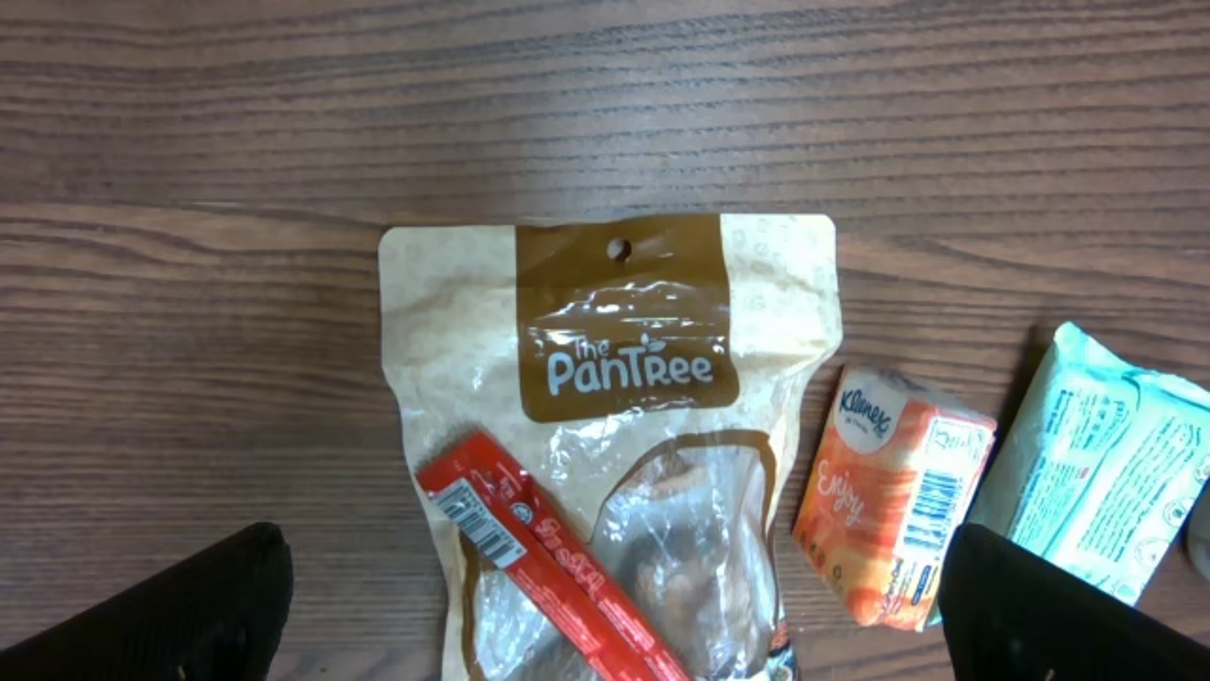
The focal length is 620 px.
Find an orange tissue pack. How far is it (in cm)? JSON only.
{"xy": [889, 494], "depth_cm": 19.0}
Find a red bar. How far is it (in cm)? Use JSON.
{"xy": [558, 579], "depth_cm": 20.1}
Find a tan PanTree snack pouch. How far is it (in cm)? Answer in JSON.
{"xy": [624, 379], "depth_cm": 19.6}
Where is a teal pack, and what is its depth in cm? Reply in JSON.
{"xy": [1116, 464], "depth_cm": 22.7}
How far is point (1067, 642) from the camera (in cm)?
6.6
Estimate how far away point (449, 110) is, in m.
0.20
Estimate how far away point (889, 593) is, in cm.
19.1
